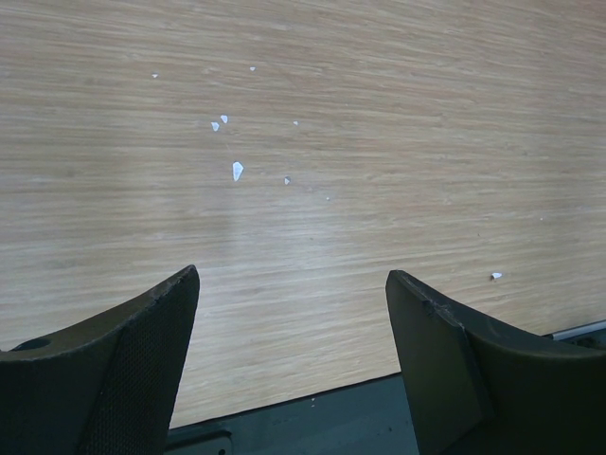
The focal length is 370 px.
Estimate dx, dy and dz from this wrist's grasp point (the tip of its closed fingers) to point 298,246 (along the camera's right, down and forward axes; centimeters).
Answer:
(-0.2, -0.2, 20.5)

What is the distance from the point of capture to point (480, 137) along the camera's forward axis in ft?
1.419

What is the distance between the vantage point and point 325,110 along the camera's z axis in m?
0.353

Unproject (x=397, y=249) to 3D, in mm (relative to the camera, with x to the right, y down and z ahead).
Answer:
(100, 22, 399)

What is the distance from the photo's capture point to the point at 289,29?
1.094ft

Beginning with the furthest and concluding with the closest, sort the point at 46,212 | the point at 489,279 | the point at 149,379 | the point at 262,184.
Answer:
the point at 489,279
the point at 262,184
the point at 46,212
the point at 149,379

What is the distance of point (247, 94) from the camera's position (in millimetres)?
324

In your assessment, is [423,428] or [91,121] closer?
[423,428]

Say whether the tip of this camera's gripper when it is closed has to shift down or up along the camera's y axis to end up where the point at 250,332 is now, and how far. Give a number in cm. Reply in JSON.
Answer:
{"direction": "down", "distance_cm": 7.6}

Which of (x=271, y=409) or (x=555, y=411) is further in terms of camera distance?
(x=271, y=409)

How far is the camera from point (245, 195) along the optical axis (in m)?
0.330

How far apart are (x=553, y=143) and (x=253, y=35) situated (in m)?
0.409

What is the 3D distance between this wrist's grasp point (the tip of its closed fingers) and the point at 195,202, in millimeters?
191

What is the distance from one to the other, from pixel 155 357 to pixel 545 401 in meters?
0.092

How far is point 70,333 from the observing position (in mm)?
84

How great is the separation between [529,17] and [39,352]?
575 millimetres

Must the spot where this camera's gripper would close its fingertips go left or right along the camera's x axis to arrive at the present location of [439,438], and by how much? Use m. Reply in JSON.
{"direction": "right", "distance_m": 0.039}

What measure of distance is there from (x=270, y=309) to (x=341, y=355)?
0.313ft

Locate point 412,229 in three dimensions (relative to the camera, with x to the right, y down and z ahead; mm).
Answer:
(118, 0, 404)

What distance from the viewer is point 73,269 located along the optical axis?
28.2cm

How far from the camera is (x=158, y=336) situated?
0.105m

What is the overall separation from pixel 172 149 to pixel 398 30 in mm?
257

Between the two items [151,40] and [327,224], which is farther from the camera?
[327,224]

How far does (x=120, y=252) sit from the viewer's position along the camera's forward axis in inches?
11.60

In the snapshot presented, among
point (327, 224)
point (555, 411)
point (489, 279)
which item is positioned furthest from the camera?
point (489, 279)

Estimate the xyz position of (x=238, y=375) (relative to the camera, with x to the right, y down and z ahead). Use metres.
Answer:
(-0.060, 0.134, 0.341)

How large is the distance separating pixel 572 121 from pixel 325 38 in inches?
14.67
